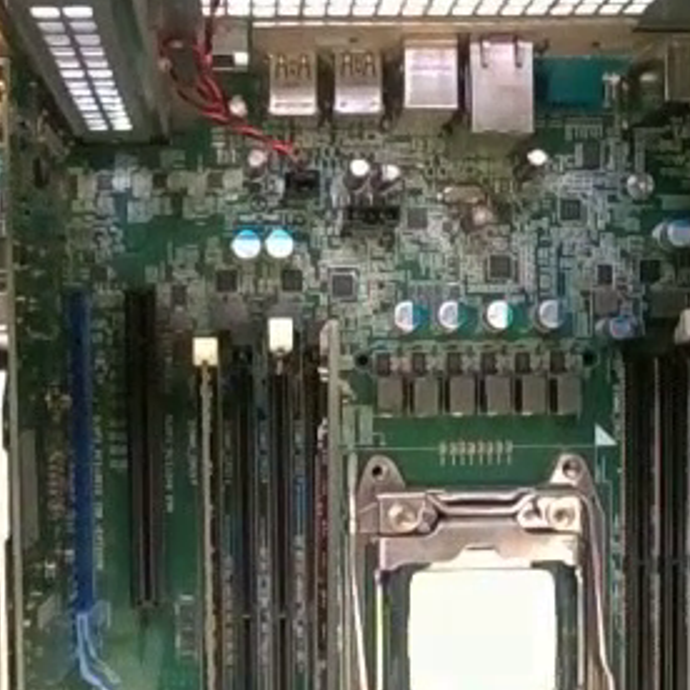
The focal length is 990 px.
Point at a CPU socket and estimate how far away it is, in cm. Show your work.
Position in the image: (478, 583)
Edge pixels: (356, 628), (603, 628)
Span in the image = 603 - 356 = 247 px
Real span ≈ 7.3 cm
Depth = focal length * real span / span in the image = 990 * 7.3 / 247 = 29.3 cm
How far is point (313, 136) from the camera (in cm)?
28.3
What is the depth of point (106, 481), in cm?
28.6
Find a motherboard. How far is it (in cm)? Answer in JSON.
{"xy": [93, 461], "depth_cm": 28.5}
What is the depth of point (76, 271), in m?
0.284
